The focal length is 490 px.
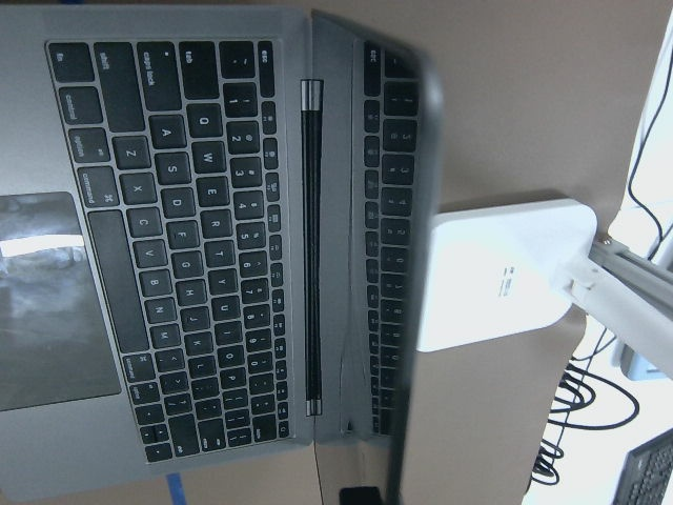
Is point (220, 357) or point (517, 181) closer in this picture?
point (220, 357)

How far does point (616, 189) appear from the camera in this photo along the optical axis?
16.66 inches

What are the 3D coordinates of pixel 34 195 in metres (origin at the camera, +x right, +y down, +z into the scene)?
(-0.153, -0.030, 0.246)

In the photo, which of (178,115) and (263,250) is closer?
(178,115)

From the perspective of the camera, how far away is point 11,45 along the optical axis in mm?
218

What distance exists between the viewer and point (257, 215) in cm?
29.1

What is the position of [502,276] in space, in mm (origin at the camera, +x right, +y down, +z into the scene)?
(131, 17, 387)

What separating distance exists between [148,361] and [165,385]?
2.4cm

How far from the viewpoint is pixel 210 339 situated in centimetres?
31.9

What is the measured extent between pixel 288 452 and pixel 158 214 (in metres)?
0.243

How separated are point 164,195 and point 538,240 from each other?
280 millimetres

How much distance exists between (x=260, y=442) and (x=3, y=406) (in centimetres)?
17.6

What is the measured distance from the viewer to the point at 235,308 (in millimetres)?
315

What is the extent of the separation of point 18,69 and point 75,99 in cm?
2.5

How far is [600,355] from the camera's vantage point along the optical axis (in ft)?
2.410

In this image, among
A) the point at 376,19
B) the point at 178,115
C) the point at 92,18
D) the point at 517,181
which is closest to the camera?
the point at 92,18

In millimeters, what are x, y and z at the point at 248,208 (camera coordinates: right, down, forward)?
(-52, -27, 288)

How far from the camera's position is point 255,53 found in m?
0.253

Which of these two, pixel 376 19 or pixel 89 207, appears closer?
pixel 89 207

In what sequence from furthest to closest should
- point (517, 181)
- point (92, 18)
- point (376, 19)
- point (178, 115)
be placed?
point (517, 181), point (376, 19), point (178, 115), point (92, 18)

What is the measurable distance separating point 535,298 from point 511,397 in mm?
148

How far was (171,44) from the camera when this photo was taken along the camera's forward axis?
237 mm

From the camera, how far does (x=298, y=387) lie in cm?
37.0
